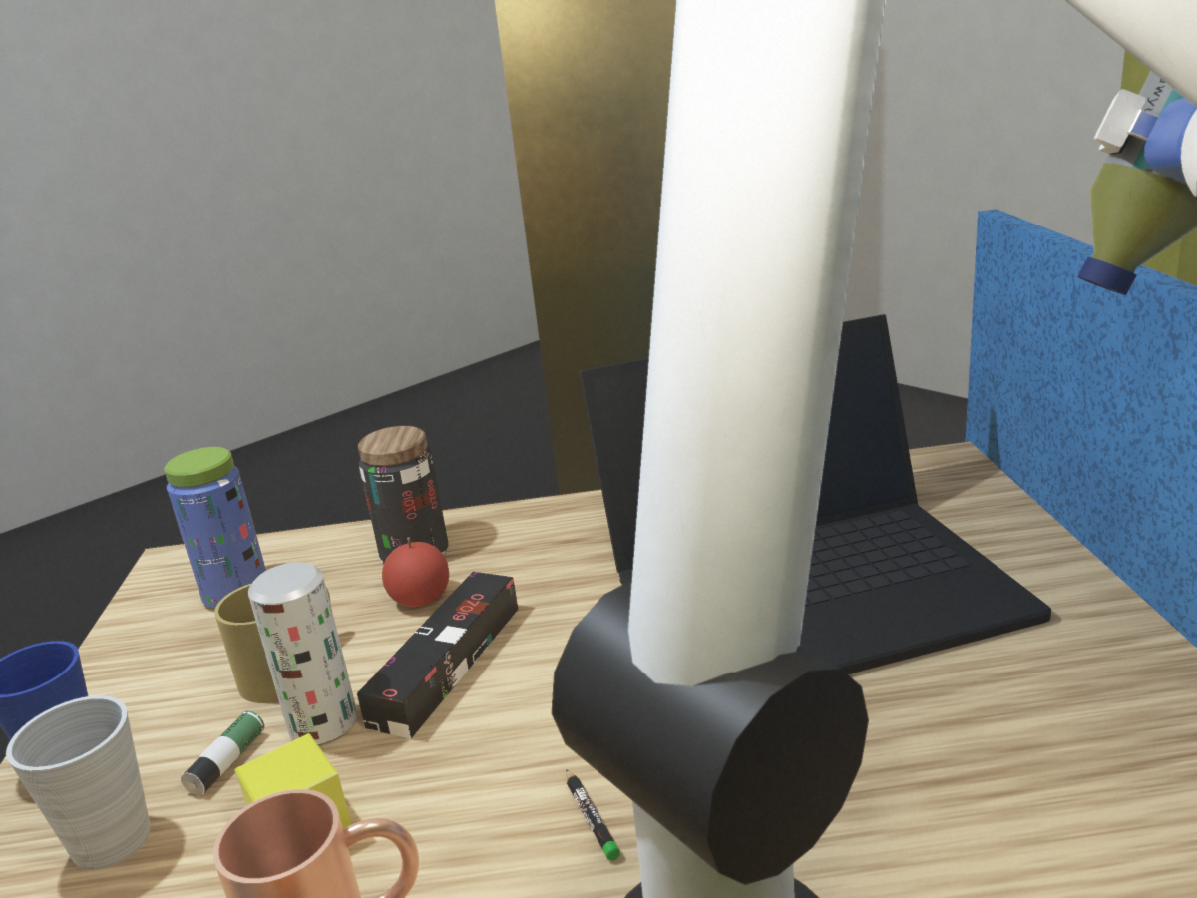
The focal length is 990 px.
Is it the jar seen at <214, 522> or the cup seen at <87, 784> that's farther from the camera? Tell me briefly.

The jar is deeper.

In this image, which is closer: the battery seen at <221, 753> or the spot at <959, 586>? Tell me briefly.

Should be the battery seen at <221, 753>.

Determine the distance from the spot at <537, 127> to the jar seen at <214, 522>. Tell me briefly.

About 44.0 inches apart.

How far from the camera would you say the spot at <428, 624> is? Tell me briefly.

Close to 32.3 inches.

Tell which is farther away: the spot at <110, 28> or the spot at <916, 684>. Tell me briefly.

The spot at <110, 28> is farther.

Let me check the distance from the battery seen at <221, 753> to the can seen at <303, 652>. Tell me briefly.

Close to 4.0 inches.

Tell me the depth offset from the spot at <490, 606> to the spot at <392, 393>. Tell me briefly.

104.6 inches farther.

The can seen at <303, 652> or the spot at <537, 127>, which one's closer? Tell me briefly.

The can seen at <303, 652>.

